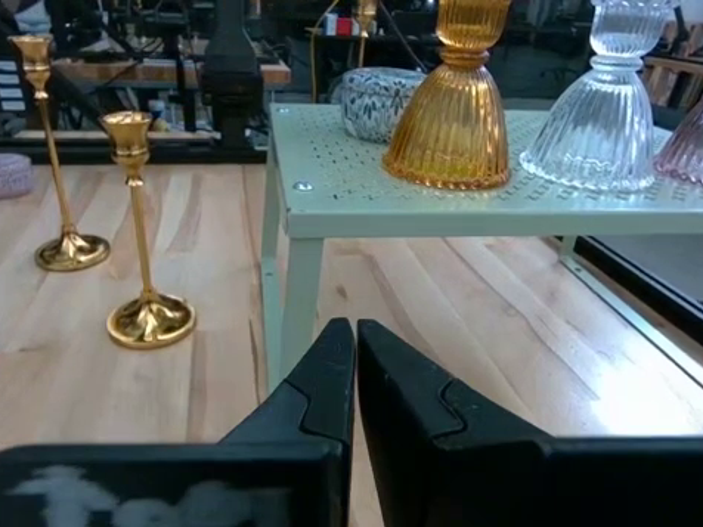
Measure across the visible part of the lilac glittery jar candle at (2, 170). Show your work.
Real size ≈ 5.1 cm
Edges: (0, 154), (6, 197)
Size in pixels = sqrt((6 - 0)^2 + (197 - 154)^2) = 43 px
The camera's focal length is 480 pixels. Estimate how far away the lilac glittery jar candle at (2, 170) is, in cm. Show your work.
Depth = focal length * real size / size in pixels = 480 * 5.1 / 43 = 56.9 cm
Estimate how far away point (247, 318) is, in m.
0.390
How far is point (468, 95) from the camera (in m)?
0.232
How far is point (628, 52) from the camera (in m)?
0.234
